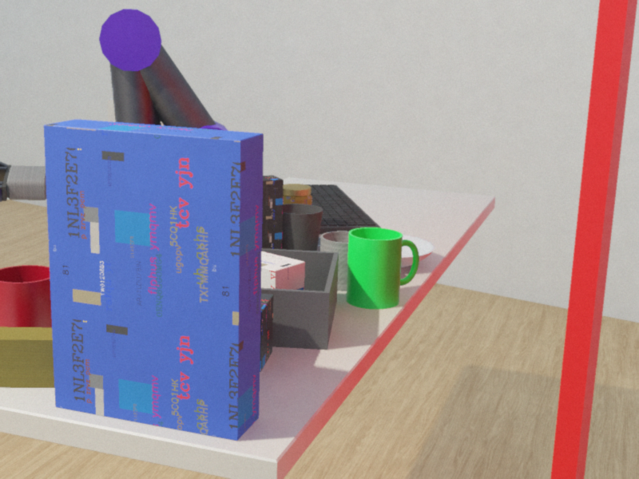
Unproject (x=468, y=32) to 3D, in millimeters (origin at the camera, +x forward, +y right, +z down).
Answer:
(4192, 682, -949)

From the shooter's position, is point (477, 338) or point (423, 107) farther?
point (423, 107)

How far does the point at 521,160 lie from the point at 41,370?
11.264 feet

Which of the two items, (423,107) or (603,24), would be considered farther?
(423,107)

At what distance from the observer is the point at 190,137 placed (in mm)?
845

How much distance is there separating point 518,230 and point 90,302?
3.520 m

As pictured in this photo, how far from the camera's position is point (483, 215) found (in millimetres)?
2016

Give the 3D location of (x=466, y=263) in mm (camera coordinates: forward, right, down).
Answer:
(4418, 711, 117)

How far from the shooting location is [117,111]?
1.385 m

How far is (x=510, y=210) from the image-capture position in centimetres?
424.9

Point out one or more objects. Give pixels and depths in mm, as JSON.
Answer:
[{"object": "box", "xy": [156, 273], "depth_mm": 889}]

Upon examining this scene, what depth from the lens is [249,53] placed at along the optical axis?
15.931ft

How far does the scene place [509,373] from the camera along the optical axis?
341.2 centimetres

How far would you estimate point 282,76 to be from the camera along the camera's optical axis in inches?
187.95

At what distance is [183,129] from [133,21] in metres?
0.502

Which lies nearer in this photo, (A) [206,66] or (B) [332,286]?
(B) [332,286]

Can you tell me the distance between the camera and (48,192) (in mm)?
908

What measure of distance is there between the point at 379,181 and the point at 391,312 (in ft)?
10.861
